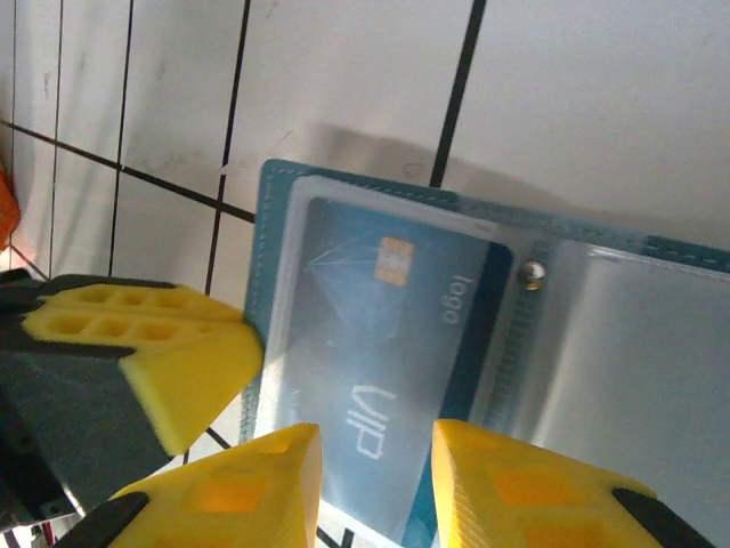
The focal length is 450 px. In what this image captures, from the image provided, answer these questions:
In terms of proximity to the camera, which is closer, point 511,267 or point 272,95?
point 511,267

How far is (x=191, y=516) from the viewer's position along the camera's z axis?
5.9 cm

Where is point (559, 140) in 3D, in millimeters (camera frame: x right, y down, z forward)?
(45, -32, 103)

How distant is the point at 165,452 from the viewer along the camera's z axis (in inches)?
4.93

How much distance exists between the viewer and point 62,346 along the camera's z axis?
0.12 meters

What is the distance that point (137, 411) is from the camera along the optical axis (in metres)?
0.12

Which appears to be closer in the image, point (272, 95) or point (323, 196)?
point (323, 196)

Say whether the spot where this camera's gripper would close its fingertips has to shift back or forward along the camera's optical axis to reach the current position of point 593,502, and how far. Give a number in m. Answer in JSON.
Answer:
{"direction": "back", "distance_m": 0.034}

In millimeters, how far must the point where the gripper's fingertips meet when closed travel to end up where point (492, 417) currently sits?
29

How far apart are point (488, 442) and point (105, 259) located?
258 mm

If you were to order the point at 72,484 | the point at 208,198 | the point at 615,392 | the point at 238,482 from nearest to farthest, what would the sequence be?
the point at 238,482, the point at 615,392, the point at 72,484, the point at 208,198

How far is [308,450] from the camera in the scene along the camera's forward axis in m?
0.08

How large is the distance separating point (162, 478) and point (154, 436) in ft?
0.21

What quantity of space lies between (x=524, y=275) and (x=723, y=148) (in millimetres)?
43

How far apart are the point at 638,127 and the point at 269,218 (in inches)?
3.70

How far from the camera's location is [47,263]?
12.96 inches

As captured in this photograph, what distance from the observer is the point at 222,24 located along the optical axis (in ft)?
0.59

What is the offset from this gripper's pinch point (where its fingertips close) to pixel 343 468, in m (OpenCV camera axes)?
(-0.008, 0.018, 0.032)

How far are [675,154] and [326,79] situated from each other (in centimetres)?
10.2

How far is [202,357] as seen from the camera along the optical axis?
0.417 ft

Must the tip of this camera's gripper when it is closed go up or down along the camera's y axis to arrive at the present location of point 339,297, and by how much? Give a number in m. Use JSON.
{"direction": "up", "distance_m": 0.030}

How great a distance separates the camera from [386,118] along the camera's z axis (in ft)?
0.43

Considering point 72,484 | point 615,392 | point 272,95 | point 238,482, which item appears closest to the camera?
point 238,482

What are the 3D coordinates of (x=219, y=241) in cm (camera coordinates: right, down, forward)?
(-6.1, -1.6, 19.0)

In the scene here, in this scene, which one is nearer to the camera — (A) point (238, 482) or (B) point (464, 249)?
(A) point (238, 482)

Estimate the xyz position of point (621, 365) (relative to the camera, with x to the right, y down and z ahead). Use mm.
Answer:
(56, 19, 97)

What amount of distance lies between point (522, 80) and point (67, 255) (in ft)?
1.01
